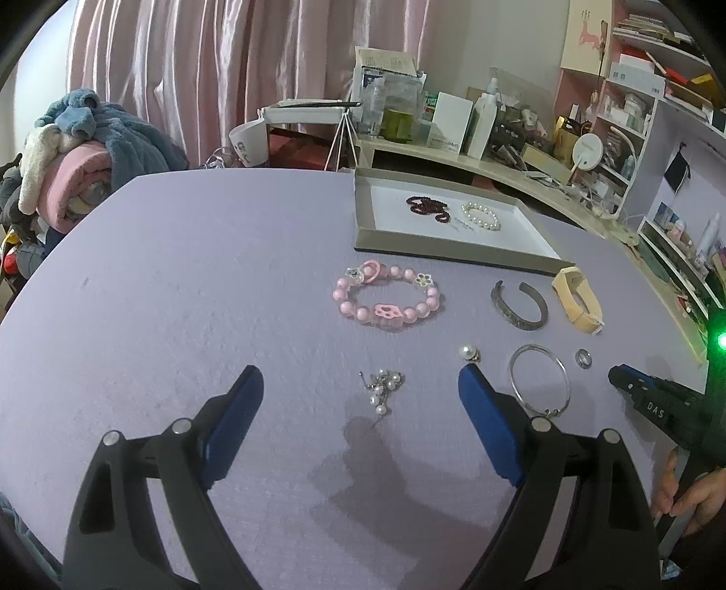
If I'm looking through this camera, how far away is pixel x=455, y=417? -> 6.5 in
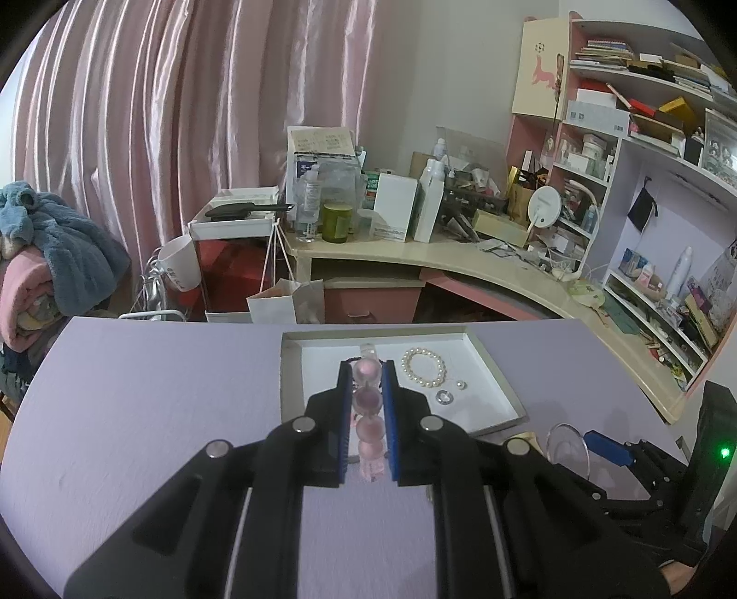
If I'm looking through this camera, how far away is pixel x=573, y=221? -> 32.0 in
